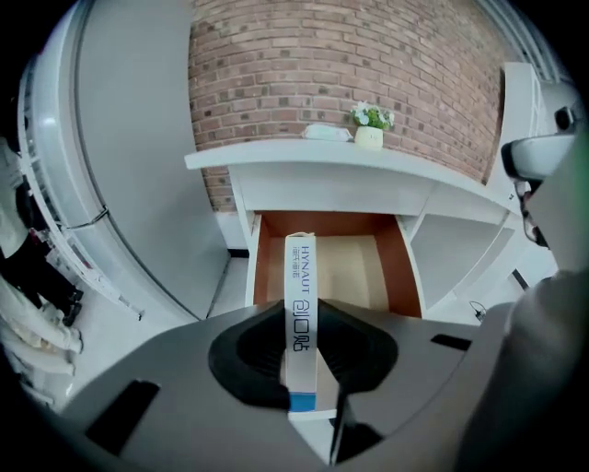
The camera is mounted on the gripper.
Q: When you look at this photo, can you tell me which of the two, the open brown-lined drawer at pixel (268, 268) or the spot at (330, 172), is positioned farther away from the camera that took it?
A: The open brown-lined drawer at pixel (268, 268).
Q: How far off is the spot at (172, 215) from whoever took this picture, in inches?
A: 17.0 inches.
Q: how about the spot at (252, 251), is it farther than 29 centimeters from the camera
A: No.
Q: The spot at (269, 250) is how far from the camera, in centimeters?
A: 31.6 centimeters.
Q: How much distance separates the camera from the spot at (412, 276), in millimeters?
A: 197 millimeters.
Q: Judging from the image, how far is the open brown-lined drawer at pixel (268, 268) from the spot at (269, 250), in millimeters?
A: 43 millimeters.
